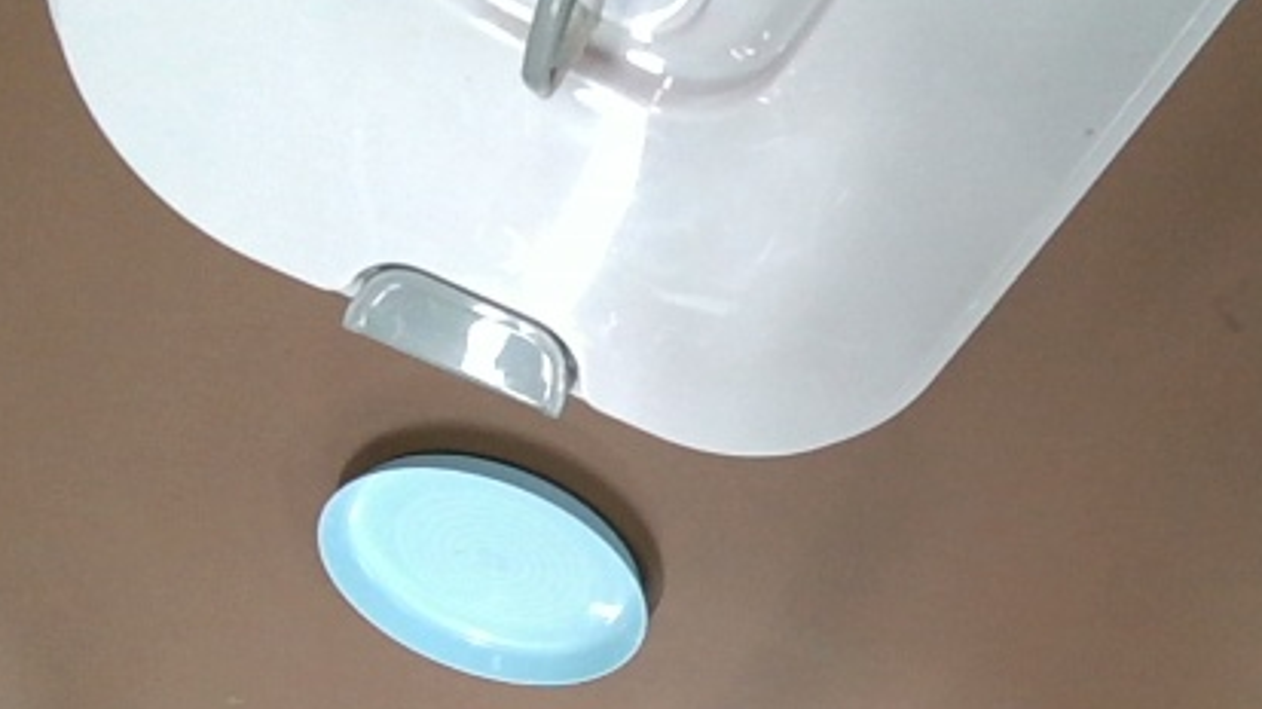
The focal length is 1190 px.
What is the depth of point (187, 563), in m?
0.706
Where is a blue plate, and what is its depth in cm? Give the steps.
Pixel: (475, 560)
Edge pixels: (322, 514), (647, 622)
Span in the image = sqrt((647 - 322)^2 + (622 - 514)^2) = 342 px
Physical span: about 18.2 cm
Distance = focal length * physical span / span in the image = 1190 * 18.2 / 342 = 63.3 cm
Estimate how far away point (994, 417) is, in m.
0.518
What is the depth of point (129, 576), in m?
0.728
